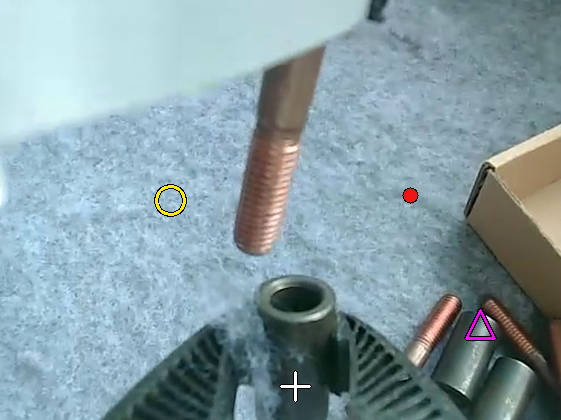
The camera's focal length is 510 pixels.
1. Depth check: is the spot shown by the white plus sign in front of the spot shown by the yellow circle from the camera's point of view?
yes
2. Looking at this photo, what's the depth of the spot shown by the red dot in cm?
25.1cm
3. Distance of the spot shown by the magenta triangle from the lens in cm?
19.8cm
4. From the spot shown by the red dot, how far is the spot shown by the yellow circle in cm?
12.0cm
